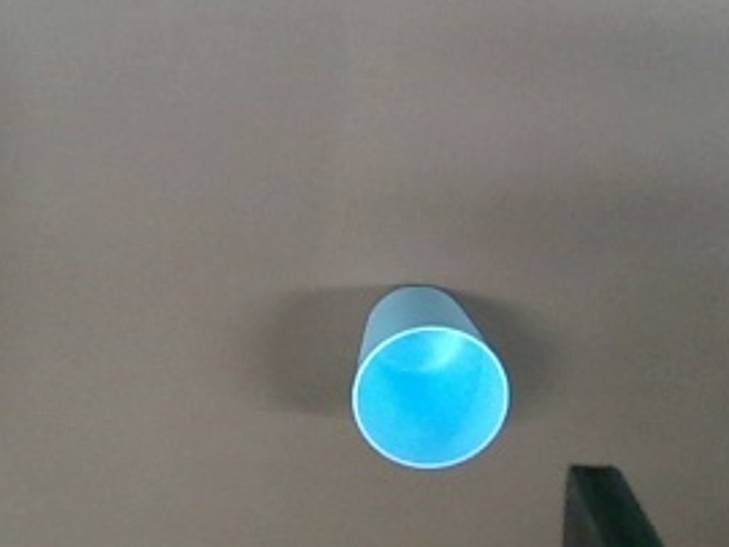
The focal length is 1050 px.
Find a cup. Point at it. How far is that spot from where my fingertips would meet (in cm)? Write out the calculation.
Where the fingertips would meet: pixel (256, 522), depth ~ 16.4 cm
Cup: pixel (432, 385), depth ~ 58.8 cm
Ahead = object depth - fingertip depth = 58.8 - 16.4 = 42.4 cm
Right of the fingertips ~ 7.2 cm
Down from the fingertips ~ 8.4 cm
Total distance = sqrt(ahead**2 + right**2 + down**2) = sqrt(42.4**2 + 7.2**2 + 8.4**2) = 43.8 cm
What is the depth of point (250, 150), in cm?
57.9
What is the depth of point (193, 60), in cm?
56.8
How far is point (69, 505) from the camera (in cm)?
62.4
